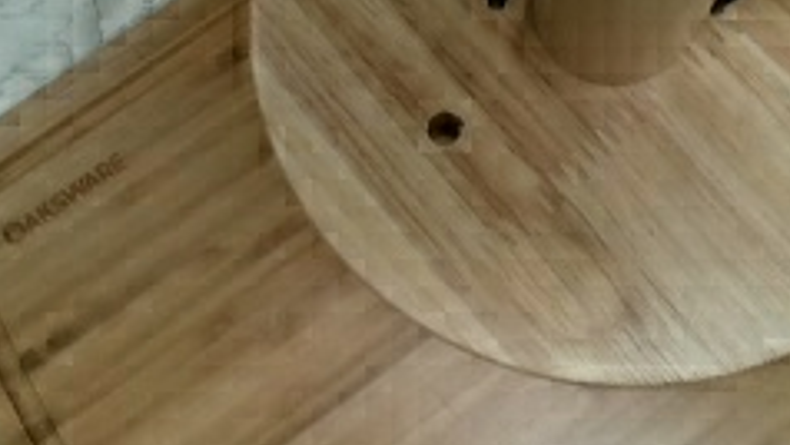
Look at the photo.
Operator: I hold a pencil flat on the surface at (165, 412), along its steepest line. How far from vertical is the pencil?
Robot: 88°
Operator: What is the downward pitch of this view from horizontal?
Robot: 82°
